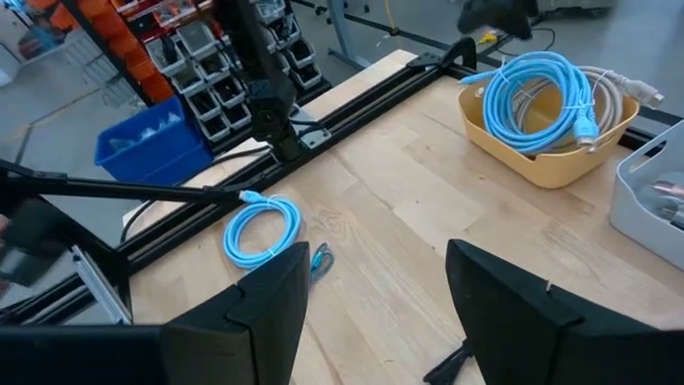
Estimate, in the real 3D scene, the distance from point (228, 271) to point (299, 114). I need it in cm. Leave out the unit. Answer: 37
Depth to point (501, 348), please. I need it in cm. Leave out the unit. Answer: 8
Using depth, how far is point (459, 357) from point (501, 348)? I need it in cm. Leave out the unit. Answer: 32
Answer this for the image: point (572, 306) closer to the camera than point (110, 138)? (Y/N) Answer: Y
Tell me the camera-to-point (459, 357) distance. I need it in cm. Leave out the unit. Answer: 35
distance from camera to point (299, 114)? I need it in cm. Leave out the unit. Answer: 75
